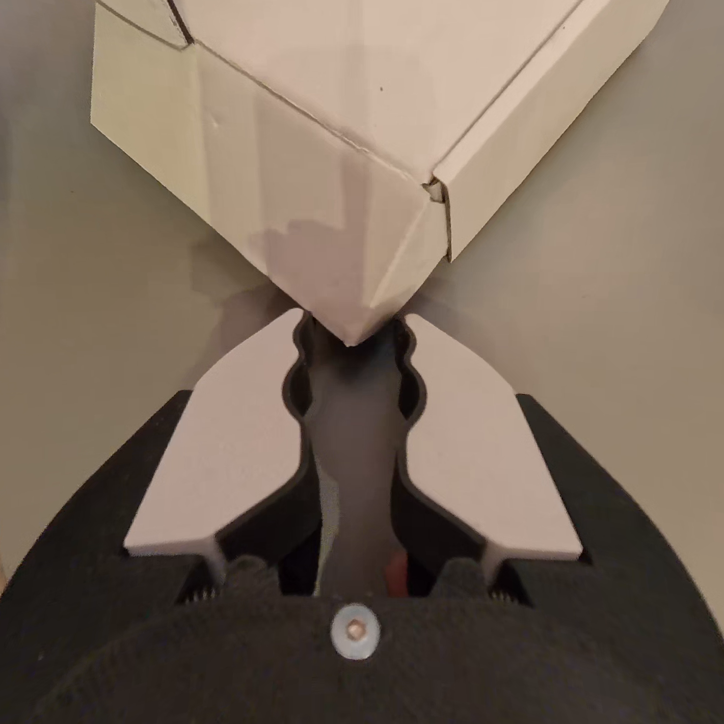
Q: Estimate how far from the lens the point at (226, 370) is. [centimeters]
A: Estimated at 9.8 cm.
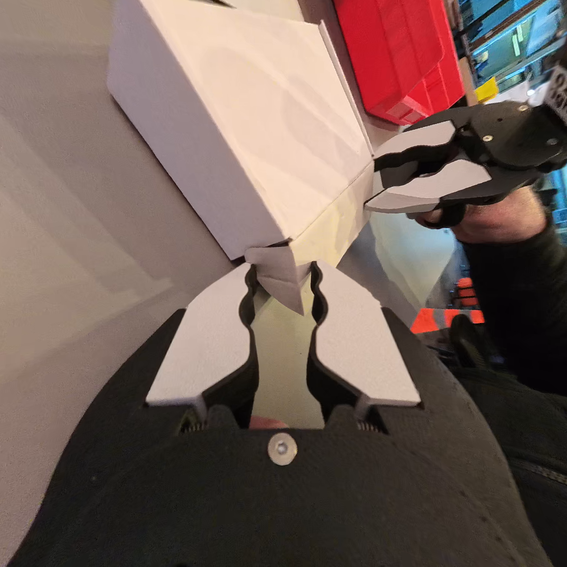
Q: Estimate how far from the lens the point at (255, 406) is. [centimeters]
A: Estimated at 14.9 cm.
